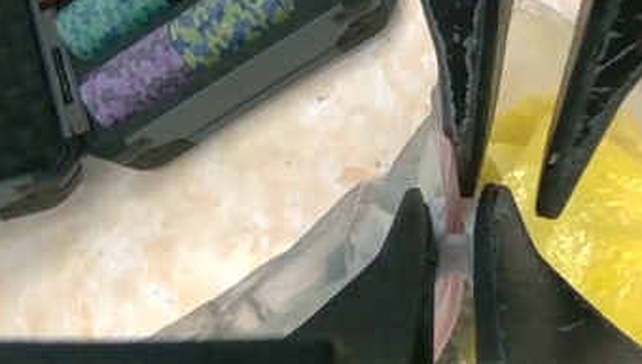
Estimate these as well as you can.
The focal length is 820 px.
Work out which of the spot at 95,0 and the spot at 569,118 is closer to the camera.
The spot at 569,118.
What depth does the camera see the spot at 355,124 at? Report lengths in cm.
50.2 centimetres.
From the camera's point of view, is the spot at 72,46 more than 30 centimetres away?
Yes.
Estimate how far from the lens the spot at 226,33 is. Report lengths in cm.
48.6 centimetres.
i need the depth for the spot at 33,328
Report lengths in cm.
58.5 centimetres.
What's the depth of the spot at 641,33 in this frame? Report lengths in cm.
11.0 centimetres.
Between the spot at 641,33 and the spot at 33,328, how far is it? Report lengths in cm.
54.0 centimetres.
